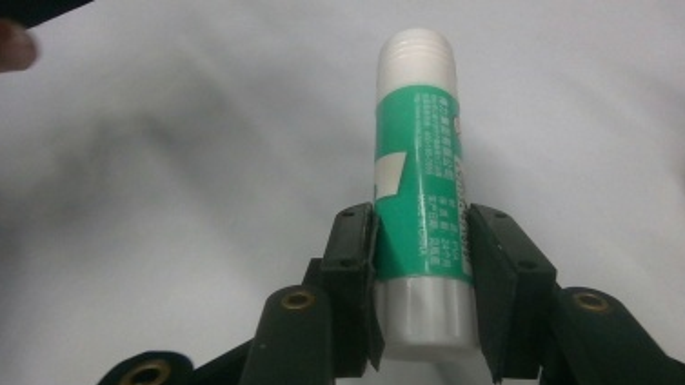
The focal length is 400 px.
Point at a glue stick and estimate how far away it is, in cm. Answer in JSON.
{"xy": [426, 298], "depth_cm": 7.3}
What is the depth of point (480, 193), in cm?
16.6
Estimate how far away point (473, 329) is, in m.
0.077
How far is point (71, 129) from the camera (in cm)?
20.4
